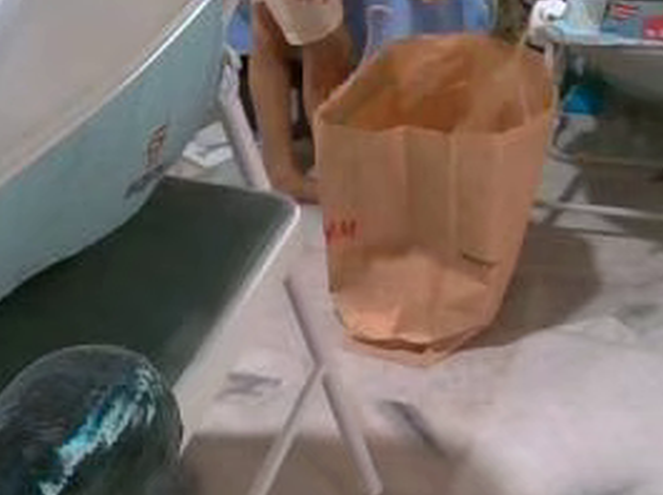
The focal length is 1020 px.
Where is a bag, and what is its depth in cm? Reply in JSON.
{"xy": [429, 176], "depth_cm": 119.2}
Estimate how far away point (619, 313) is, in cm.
141.2
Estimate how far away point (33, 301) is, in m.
0.742
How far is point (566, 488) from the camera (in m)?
1.160
